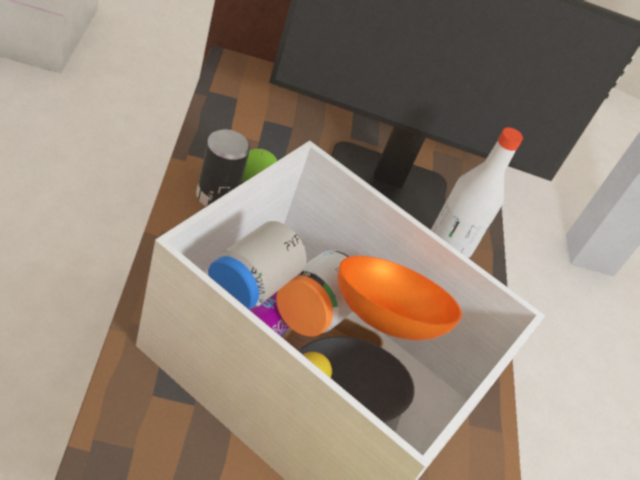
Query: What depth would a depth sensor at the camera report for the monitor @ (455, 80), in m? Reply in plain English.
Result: The distance from the camera to the monitor @ (455, 80) is 1.30 m.
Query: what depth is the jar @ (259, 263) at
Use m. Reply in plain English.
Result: Seen from the camera, the jar @ (259, 263) lies at a depth of 0.98 m.
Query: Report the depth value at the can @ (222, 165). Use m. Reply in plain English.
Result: The image puts the can @ (222, 165) at a depth of 1.26 m.
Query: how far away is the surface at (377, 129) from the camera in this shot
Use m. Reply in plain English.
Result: Seen from the camera, the surface at (377, 129) lies at a depth of 1.59 m.
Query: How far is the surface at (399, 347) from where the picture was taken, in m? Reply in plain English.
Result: In camera coordinates, the surface at (399, 347) has a depth of 1.25 m.
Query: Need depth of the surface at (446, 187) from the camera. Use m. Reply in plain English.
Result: Seen from the camera, the surface at (446, 187) lies at a depth of 1.52 m.
